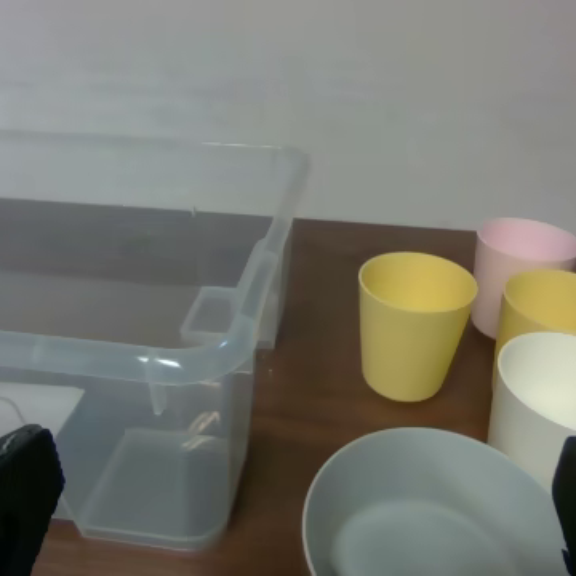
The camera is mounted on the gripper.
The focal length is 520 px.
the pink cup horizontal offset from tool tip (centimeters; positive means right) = 18.8
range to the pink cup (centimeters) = 42.0
